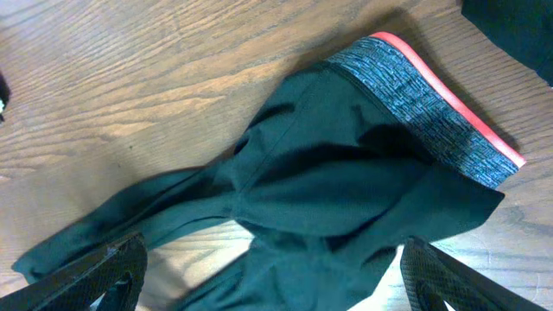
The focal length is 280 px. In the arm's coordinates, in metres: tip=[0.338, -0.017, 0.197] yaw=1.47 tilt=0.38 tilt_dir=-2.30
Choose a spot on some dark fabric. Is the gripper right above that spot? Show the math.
Dark fabric: at (513, 21)
Spot straight below the gripper: (331, 158)
Error right in the image ≈ 0.123 m
Error up in the image ≈ 0.106 m
Image right, in the arm's axes = (cos(yaw), sin(yaw)) = (cos(1.47), sin(1.47)) = (0.101, 0.995)
Image up, in the arm's axes = (-sin(yaw), cos(yaw)) = (-0.995, 0.101)
Move = error right · image right + error up · image up = 0.123 · (0.101, 0.995) + 0.106 · (-0.995, 0.101) = (-0.093, 0.133) m
Goal = tip + move = (0.338, -0.017) + (-0.093, 0.133) = (0.245, 0.116) m
Distance to move = √((-0.093)² + 0.133²) = 0.162 m
Lined up (within 0.02 m)? 0.162 ≥ 0.02, so no
